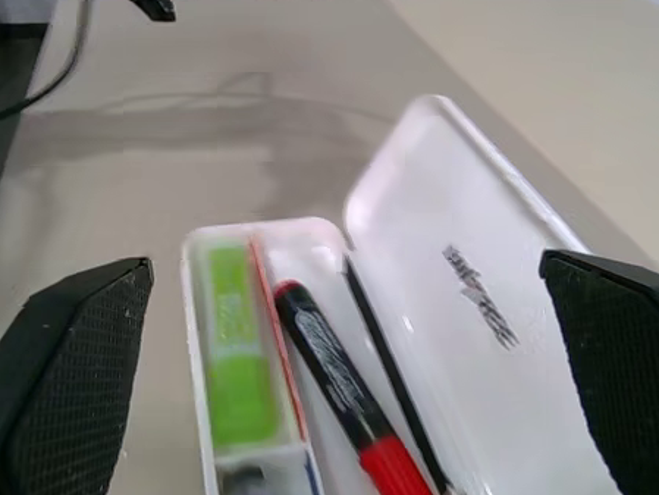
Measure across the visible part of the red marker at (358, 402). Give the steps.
True size ≈ 1.7 cm
Edges: (336, 416), (371, 395)
Size in the image = √((371 - 336)² + (416 - 395)²) = 41 px
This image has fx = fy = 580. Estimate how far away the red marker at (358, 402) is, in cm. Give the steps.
Depth = focal length · true size / size in the image = 580 · 1.7 / 41 = 24.0 cm
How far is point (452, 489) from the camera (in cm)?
22.7
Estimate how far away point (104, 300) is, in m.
0.080
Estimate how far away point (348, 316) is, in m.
0.300
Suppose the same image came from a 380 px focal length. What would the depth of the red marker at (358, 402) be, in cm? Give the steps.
Depth = focal length · true size / size in the image = 380 · 1.7 / 41 = 15.8 cm
